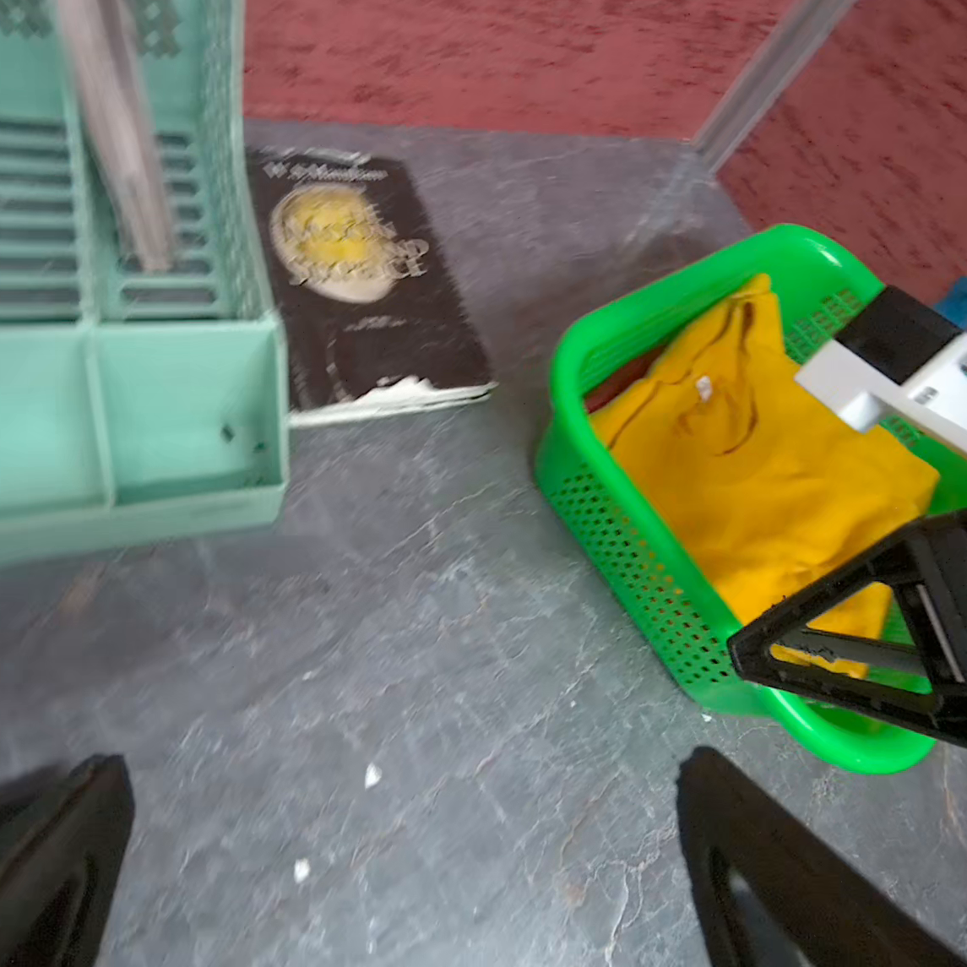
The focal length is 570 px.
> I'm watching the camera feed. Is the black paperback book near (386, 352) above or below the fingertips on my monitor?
above
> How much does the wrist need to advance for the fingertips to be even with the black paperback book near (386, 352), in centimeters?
31.2
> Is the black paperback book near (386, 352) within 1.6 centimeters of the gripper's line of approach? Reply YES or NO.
NO
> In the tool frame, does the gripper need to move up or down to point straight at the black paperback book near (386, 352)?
down
